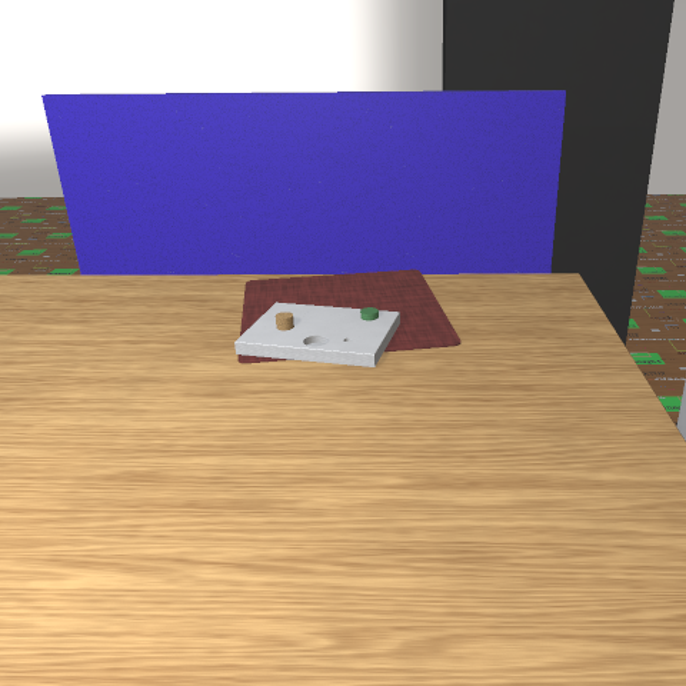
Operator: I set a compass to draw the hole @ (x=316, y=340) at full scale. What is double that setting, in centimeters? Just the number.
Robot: 3.0
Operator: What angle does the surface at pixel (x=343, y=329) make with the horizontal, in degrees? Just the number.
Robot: 0
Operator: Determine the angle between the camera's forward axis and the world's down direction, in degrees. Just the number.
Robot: 65
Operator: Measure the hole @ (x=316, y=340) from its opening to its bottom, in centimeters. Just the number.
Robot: 0.9
